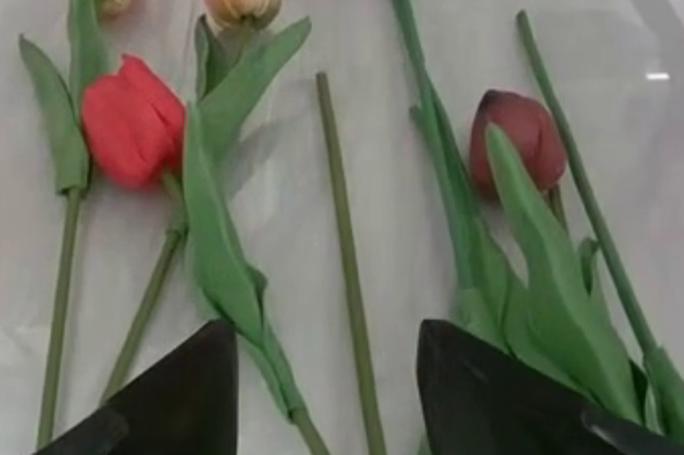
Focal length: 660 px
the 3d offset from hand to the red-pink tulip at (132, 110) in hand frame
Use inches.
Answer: 2 inches left, 1 inch up, 5 inches forward
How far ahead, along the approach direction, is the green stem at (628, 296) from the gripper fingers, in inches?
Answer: ~4 inches
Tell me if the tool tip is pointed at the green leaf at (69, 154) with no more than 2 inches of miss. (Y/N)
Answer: N
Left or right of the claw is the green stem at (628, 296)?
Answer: right
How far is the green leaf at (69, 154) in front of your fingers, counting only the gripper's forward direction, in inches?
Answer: ~6 inches
